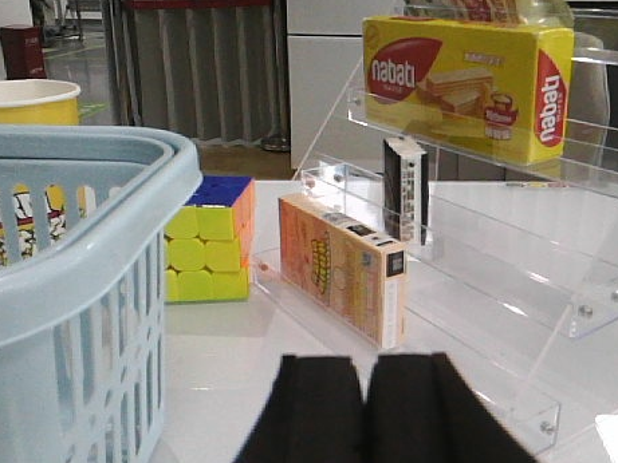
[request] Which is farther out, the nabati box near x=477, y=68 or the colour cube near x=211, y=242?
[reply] The farther one is the colour cube.
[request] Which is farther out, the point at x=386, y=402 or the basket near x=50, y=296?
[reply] The farther one is the basket near x=50, y=296.
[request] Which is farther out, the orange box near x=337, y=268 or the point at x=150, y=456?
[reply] The farther one is the orange box near x=337, y=268.
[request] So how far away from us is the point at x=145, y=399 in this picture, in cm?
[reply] Its depth is about 36.1 cm.
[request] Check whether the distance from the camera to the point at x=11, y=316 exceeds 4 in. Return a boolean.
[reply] true
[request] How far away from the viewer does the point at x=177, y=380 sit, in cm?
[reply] I'd say 47.6 cm.
